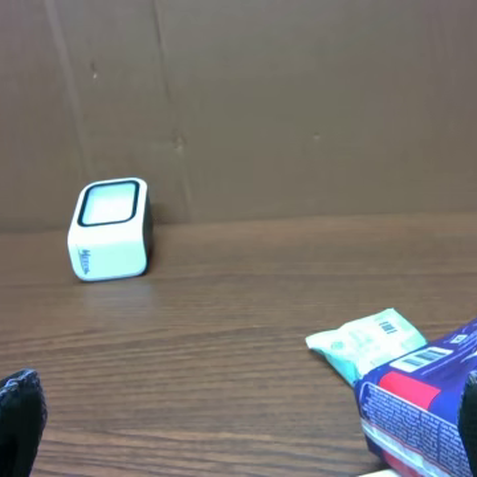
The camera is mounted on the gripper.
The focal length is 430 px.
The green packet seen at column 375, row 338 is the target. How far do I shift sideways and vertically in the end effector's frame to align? Right by 0.102 metres, down by 0.151 metres.
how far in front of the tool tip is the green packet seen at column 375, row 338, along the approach 0.215 metres.
